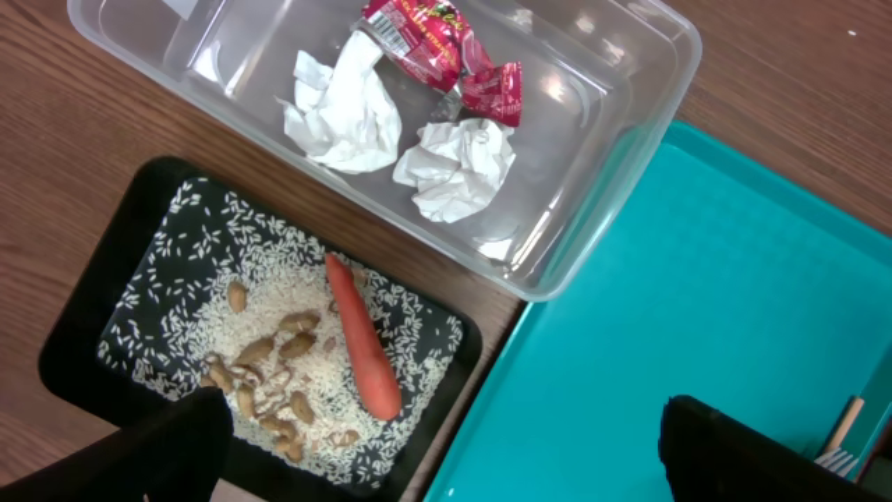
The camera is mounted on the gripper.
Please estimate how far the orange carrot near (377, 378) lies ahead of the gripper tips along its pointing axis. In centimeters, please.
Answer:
18.4 cm
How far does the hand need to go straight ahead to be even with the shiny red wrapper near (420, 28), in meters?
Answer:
0.283 m
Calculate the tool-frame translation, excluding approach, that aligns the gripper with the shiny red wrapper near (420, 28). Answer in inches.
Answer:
left 0.8 in, then up 2.9 in
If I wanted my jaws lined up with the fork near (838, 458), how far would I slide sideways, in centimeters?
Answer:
right 32.0 cm
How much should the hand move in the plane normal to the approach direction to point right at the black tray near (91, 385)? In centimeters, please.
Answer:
left 27.3 cm, then down 17.1 cm
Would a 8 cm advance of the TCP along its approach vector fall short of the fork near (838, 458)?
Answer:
yes
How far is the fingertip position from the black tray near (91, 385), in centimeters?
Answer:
37.5 cm
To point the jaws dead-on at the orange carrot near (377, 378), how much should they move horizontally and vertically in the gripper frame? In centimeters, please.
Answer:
left 5.1 cm, then down 15.4 cm
